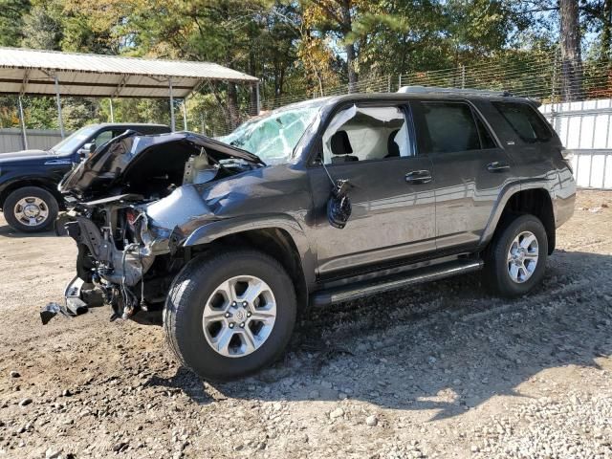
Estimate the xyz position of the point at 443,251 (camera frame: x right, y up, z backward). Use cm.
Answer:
(120, -20, -436)

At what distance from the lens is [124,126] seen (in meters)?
9.13

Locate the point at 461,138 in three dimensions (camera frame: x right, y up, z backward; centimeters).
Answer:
(141, 83, -452)

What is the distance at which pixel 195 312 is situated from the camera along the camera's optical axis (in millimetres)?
3057

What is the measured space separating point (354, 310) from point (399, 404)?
4.94ft

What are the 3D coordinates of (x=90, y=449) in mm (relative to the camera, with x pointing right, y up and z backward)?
(-1139, -1164, -2625)

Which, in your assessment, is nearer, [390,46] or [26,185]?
[26,185]

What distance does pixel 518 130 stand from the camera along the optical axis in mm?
4922

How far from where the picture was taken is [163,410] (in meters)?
2.97

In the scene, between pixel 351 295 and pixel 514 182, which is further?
pixel 514 182

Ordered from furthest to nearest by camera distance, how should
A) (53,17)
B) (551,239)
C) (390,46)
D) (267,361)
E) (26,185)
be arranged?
(53,17) → (390,46) → (26,185) → (551,239) → (267,361)

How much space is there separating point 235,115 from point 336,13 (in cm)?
916

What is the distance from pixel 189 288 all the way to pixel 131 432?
0.86m

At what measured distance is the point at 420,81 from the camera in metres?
16.3

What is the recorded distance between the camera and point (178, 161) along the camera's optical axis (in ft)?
13.1

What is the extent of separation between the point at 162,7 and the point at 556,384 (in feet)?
87.0

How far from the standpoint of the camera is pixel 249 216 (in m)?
3.22

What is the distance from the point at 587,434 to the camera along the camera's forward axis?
2.69m

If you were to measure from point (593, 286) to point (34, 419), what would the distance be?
16.3ft

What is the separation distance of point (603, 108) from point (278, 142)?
1038 cm

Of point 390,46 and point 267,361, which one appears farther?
point 390,46

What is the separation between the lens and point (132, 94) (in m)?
18.4

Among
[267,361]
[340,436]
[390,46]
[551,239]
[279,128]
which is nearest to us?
[340,436]
